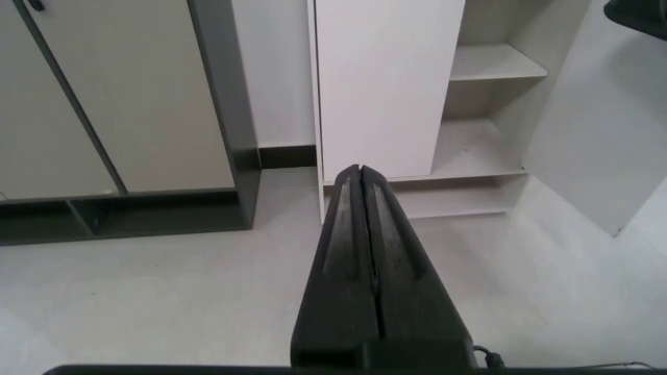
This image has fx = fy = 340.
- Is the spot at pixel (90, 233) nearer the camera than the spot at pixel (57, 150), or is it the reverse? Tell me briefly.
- I'd say the spot at pixel (57, 150).
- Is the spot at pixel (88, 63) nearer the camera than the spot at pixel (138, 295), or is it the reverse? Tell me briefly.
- I'd say the spot at pixel (88, 63).
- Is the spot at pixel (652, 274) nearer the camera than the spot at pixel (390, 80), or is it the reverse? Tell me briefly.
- I'd say the spot at pixel (390, 80).
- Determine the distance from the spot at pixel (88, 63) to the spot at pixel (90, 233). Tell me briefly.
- It's about 42.9cm.
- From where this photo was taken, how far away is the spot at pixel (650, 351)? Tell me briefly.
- The spot at pixel (650, 351) sits about 60.7cm away.
